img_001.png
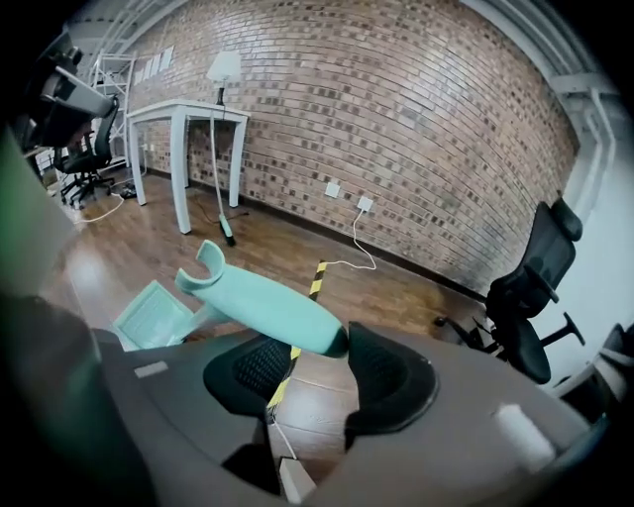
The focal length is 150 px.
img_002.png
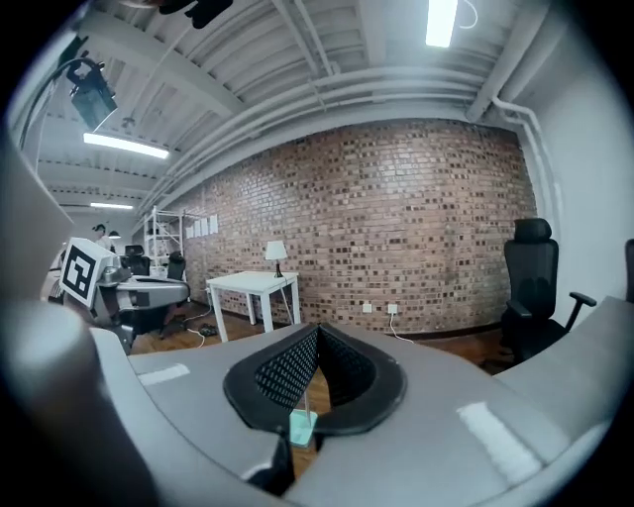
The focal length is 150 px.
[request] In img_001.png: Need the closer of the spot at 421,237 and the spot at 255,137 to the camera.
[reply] the spot at 255,137
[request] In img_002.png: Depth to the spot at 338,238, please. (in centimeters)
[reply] around 149.7cm
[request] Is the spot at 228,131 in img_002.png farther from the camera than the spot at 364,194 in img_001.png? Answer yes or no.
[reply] yes
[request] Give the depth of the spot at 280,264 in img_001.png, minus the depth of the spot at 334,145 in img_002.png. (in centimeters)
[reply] -59.3cm
